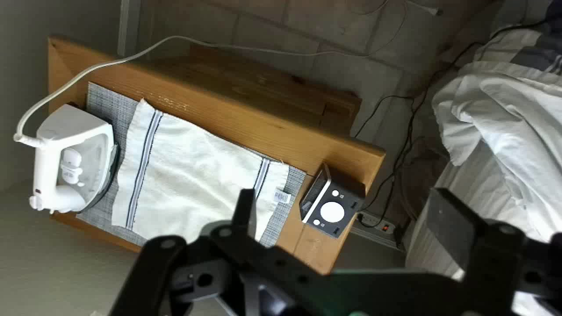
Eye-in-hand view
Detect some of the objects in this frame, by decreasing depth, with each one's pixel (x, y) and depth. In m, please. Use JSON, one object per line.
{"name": "white bed sheet", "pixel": [479, 182], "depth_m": 0.695}
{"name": "white striped towel", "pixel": [174, 176], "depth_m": 0.641}
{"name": "gray woven placemat", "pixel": [115, 108], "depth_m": 0.622}
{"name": "white clothes iron", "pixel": [75, 158], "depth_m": 0.610}
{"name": "black alarm clock", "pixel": [333, 197], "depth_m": 0.535}

